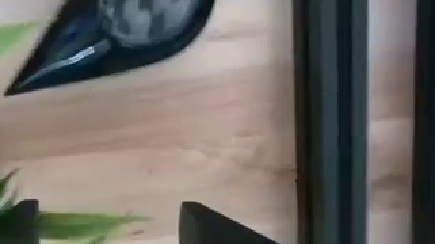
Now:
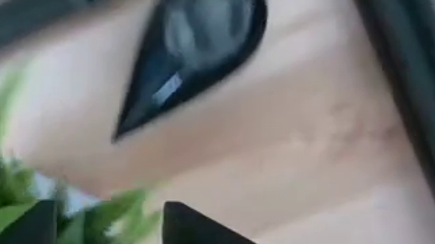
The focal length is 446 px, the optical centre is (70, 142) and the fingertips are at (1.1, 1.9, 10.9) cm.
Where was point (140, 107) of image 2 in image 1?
[48, 69]
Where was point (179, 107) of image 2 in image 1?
[89, 81]
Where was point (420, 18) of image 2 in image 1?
[351, 67]
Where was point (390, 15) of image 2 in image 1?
[324, 52]
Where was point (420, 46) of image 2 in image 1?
[338, 95]
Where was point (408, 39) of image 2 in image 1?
[331, 83]
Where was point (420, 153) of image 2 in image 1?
[302, 201]
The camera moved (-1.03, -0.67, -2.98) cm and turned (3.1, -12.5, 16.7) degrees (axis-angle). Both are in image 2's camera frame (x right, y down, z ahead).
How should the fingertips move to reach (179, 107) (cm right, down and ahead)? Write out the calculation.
Same point in image 1: (89, 81)
Lens distortion: small
Without the rotation = (89, 81) rotated by (-3.1, 12.5, -16.7) degrees = (172, 86)
Disparity in y = 86 − 107 = -21 px
Pixels from centre = 86 − 142 = -56 px
Depth = (focal length × move down − pixels from centre × move ahead) / disparity = (446 × (-0.67) − (-56) × (-2.98)) / (-21) = (-298.82 − 166.88) / (-21) = -465.7 / (-21) = 22.2 cm
Right of the camera = (x − centre x) × depth / focal length = (179 − 70) × 22.2 / 446 = 5.4 cm
Down from the camera = (y − centre y) × depth / focal length = (107 − 142) × 22.2 / 446 = -1.7 cm
From the fingertips = (right, down, depth) − fingertips = (5.4, -1.7, 22.2) − (1.1, 1.9, 10.9) = (4.3, -3.6, 11.3) cm
Would closing now pinch that exact spot? no
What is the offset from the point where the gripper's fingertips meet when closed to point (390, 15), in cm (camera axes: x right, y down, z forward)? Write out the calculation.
Same point in image 1: (324, 52)
Lens distortion: small
Without the rotation = (324, 52) rotated by (-3.1, 12.5, -16.7) degrees = (425, -30)
Disparity in y = -30 − 15 = -45 px
Pixels from centre = -30 − 142 = -172 px
Depth = (focal length × move down − pixels from centre × move ahead) / disparity = (446 × (-0.67) − (-172) × (-2.98)) / (-45) = (-298.82 − 512.56) / (-45) = -811.38 / (-45) = 18.0 cm
Right of the camera ≈ 13.1 cm
Down from the camera ≈ -5.2 cm
From the fingertips = (right, down, depth) − fingertips = (13.1, -5.2, 18.0) − (1.1, 1.9, 10.9) = (12.0, -7.1, 7.1) cm
Would closing now pinch that exact spot? no
